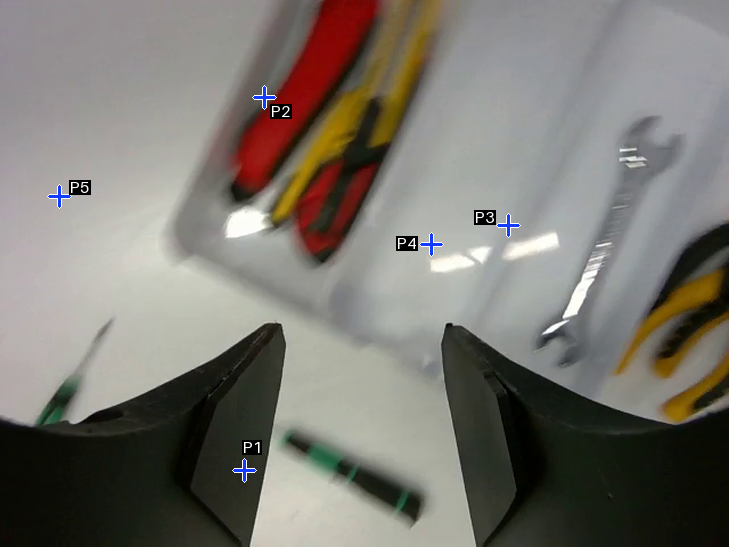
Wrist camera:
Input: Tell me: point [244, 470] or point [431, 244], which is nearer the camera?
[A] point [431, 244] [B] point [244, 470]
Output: B
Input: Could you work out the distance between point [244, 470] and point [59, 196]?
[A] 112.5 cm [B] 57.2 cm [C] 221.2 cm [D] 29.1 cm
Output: D
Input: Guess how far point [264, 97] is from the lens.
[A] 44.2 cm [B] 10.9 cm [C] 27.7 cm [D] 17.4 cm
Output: C
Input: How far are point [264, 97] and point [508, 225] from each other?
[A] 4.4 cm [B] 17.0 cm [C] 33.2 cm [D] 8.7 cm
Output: B
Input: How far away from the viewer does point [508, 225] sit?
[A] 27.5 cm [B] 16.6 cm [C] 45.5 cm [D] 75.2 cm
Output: A
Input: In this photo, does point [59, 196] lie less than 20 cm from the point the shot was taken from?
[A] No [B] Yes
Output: A
